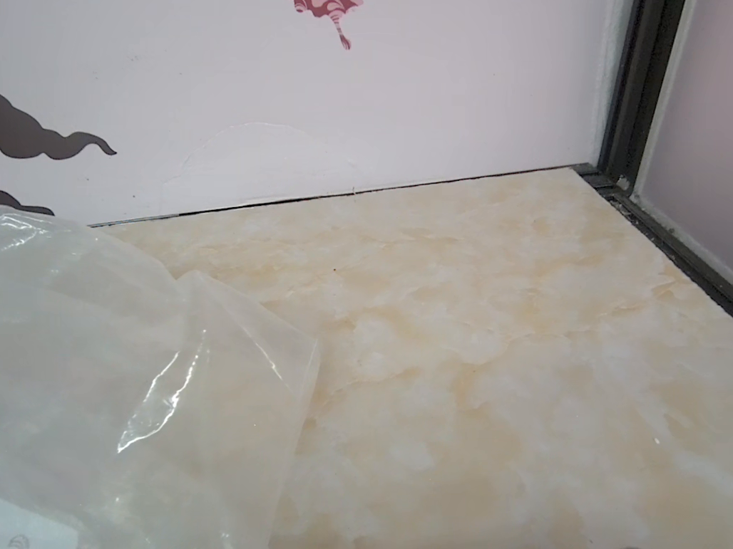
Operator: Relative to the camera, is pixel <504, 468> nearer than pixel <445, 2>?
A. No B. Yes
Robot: B.
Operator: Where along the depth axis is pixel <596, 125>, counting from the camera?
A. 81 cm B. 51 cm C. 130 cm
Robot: B.
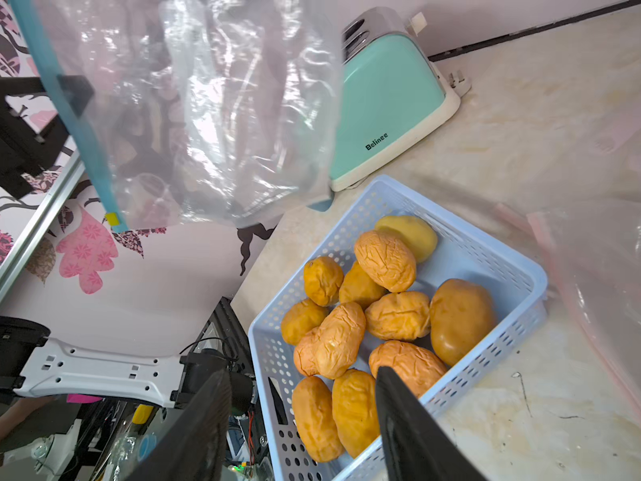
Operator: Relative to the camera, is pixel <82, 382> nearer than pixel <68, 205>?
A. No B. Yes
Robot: B.
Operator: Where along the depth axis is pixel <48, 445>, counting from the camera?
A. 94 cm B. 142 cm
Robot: A.
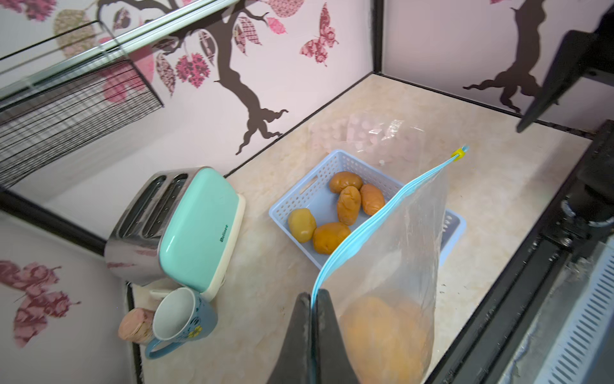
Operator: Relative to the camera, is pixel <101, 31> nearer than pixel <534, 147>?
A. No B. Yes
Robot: B.
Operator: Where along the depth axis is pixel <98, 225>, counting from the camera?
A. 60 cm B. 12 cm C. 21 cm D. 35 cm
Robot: A.
